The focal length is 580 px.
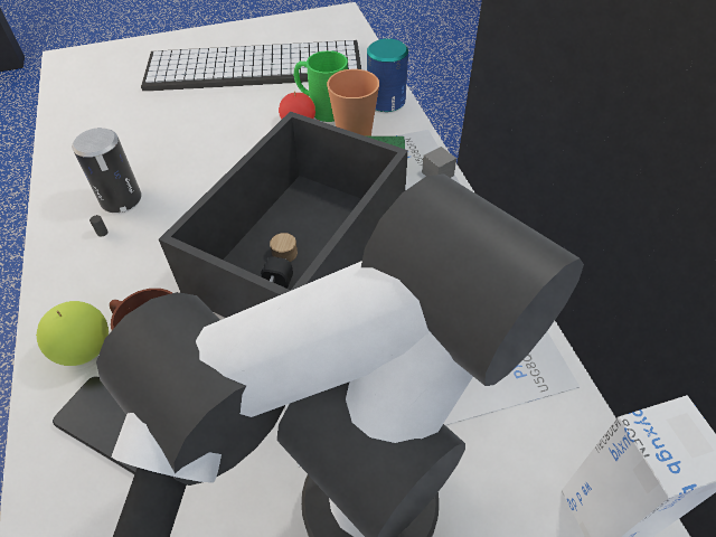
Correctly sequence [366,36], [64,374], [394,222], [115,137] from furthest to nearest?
[366,36], [115,137], [64,374], [394,222]

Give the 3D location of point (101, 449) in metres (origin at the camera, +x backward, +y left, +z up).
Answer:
(-0.663, 0.296, -0.208)

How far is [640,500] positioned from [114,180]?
78.8cm

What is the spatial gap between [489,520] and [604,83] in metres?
0.84

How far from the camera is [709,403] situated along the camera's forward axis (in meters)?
1.01

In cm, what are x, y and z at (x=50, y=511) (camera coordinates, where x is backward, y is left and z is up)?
(-62.8, 33.5, -26.5)

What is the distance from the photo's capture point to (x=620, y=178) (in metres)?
1.10

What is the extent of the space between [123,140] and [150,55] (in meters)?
0.26

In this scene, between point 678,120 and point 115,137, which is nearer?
point 115,137

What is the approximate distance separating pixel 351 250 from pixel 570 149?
0.70 metres

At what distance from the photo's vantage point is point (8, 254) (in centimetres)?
169.2

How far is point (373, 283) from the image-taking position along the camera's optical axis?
409mm

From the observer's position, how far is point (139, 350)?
45.3 centimetres

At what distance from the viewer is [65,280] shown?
833 mm

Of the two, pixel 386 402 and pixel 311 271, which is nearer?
pixel 386 402

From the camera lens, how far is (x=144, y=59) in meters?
1.21

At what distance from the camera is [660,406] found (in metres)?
0.49

